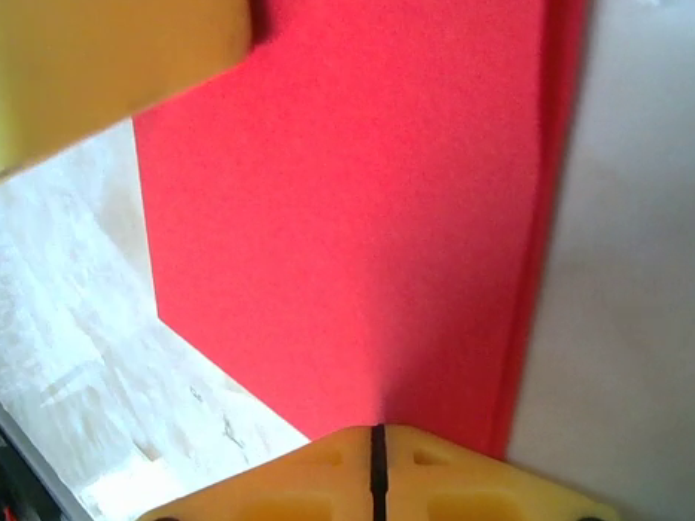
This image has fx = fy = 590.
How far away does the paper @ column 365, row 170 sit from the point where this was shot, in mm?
The depth is 79mm.
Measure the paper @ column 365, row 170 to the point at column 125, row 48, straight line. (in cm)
Around 3.3cm, point to point.
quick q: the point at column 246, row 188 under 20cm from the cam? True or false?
true
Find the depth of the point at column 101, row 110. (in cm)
Roughly 7.0cm.
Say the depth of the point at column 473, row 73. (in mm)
Close to 62mm.
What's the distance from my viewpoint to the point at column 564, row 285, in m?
I'd estimate 0.063m.
